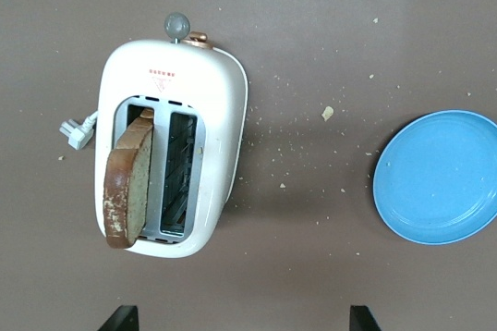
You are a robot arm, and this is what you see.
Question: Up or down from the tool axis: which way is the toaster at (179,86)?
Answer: Up

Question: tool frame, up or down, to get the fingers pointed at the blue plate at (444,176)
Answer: Up

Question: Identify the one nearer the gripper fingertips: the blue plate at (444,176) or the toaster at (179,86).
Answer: The toaster

